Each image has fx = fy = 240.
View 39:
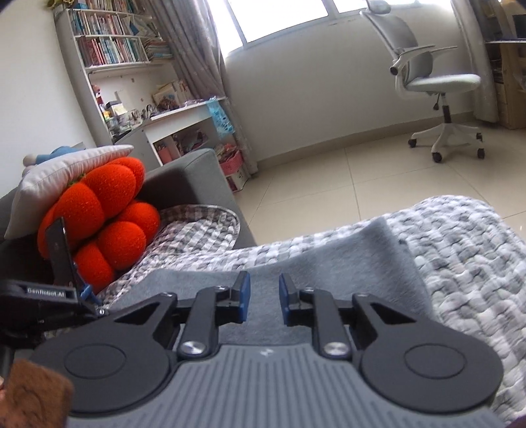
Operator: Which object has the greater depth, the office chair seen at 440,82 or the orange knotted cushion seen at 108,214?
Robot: The office chair.
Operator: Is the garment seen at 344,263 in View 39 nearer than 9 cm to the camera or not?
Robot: No.
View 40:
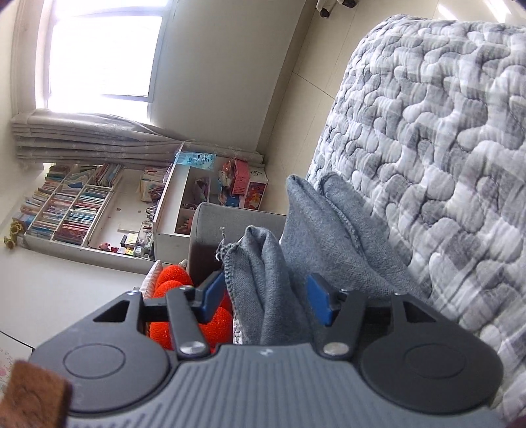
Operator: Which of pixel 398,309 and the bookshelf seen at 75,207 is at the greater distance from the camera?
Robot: The bookshelf seen at 75,207.
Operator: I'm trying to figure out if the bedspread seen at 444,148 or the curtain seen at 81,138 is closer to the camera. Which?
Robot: The bedspread.
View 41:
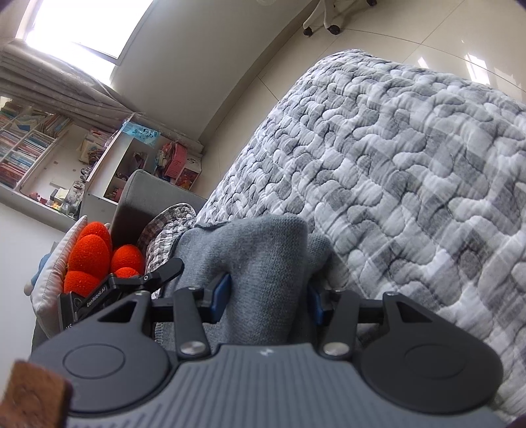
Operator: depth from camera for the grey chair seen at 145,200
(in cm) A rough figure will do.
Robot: About 65 cm.
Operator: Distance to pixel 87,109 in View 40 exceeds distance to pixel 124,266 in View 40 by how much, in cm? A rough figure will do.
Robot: About 20 cm.
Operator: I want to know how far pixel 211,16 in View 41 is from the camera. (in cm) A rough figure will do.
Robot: About 131 cm.
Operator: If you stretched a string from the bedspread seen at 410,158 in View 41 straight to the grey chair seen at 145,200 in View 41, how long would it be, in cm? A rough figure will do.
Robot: About 68 cm.
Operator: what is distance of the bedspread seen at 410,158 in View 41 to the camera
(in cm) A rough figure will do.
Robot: About 12 cm.
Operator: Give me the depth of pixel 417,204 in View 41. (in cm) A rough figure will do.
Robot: About 11 cm.
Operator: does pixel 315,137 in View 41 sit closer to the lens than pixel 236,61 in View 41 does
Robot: Yes.
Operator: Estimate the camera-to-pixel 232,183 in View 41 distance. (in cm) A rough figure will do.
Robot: About 31 cm.
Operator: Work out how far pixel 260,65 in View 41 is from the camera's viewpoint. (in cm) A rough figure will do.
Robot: About 165 cm.
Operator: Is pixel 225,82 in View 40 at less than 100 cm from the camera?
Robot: No.
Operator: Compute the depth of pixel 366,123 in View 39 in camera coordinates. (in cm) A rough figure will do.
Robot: About 171 cm.
